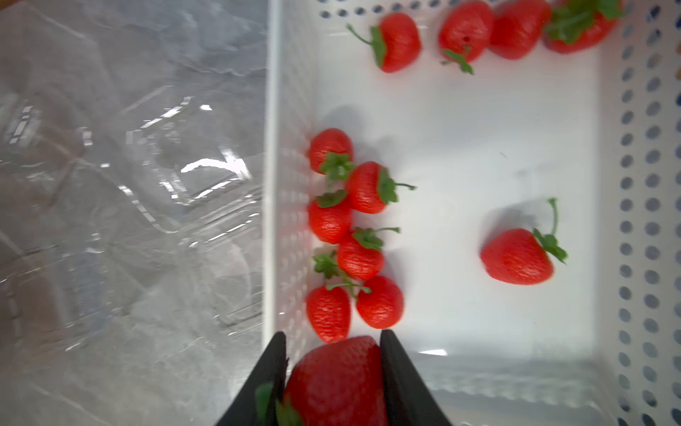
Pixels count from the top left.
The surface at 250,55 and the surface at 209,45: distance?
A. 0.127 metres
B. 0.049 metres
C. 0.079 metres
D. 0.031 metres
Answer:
B
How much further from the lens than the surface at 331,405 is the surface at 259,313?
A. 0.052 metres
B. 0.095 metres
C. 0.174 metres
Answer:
C
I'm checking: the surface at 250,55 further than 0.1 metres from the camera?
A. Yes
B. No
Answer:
A
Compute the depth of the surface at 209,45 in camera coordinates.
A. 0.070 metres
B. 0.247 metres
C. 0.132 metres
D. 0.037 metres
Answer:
B
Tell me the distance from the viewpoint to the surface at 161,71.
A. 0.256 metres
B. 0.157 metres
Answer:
A
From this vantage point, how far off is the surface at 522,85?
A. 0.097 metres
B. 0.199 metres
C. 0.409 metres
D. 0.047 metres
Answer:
B
